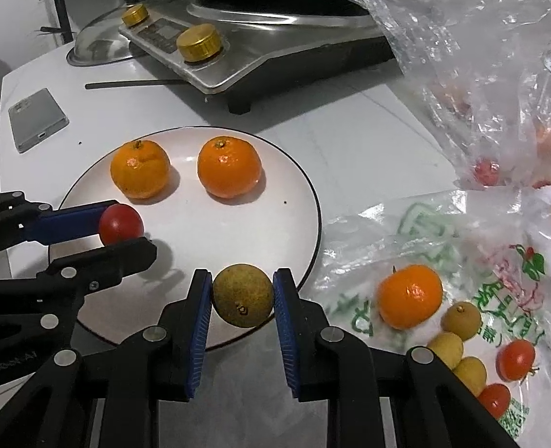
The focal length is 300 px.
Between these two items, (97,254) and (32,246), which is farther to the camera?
(32,246)

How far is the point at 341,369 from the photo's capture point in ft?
0.224

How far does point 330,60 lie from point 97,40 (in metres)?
0.457

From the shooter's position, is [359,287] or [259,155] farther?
[259,155]

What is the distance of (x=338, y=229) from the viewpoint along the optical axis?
0.201m

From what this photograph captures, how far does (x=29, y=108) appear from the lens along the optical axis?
303 mm

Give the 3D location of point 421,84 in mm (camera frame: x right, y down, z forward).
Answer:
(169, -150, 281)

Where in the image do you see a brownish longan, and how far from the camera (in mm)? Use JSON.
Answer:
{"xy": [243, 301], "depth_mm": 110}

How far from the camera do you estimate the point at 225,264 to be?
0.182 m

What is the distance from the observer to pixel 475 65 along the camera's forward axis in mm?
205

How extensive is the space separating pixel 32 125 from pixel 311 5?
386mm

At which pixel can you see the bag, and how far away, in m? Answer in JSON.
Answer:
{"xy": [489, 250], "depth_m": 0.168}

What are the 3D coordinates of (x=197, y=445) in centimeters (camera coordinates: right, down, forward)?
(-3.5, 11.6, 12.0)

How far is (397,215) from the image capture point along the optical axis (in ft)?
0.641

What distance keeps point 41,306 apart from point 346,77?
407 millimetres

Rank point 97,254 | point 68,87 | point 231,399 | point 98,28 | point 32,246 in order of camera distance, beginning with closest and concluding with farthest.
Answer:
point 97,254 → point 231,399 → point 32,246 → point 68,87 → point 98,28

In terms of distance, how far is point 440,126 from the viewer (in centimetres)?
27.8

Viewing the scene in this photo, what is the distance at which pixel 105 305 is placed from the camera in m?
0.155

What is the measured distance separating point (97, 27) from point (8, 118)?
0.876 feet
